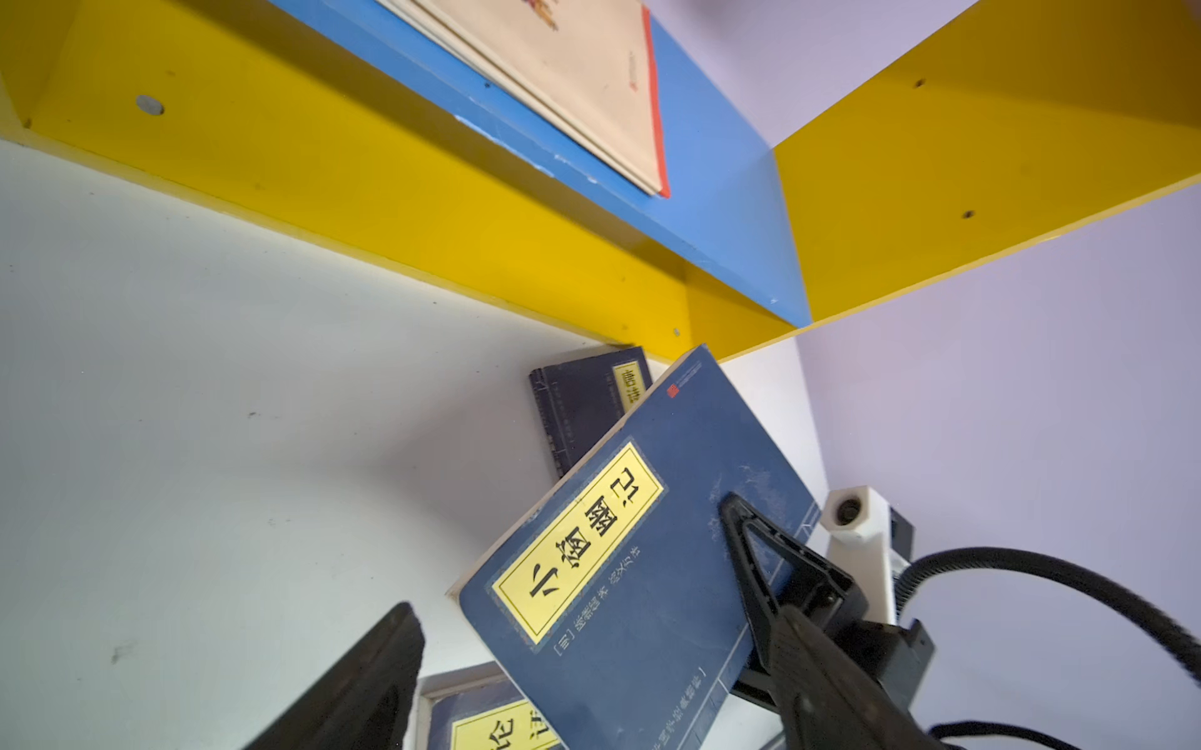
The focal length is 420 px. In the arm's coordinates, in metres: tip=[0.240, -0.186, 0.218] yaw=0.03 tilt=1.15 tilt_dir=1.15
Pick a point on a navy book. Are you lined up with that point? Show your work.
Navy book: pixel (602, 602)
Going straight down, the gripper lands at: (337, 625)
Offset right in the picture ≈ 0.072 m
Offset up in the picture ≈ 0.008 m
Picture right, in the arm's axes = (cos(yaw), sin(yaw)) = (cos(0.03), sin(0.03)) = (1.000, 0.030)
Picture up, in the arm's axes = (-sin(yaw), cos(yaw)) = (-0.030, 1.000)
Move = offset right * picture right + offset up * picture up = 0.072 * (1.000, 0.030) + 0.008 * (-0.030, 1.000) = (0.072, 0.010) m
New position = tip + move = (0.240, -0.186) + (0.072, 0.010) = (0.312, -0.176) m
Length of the move = sqrt(0.072^2 + 0.010^2) = 0.073 m
Lined up (within 0.02 m)? 0.073 >= 0.02, so no
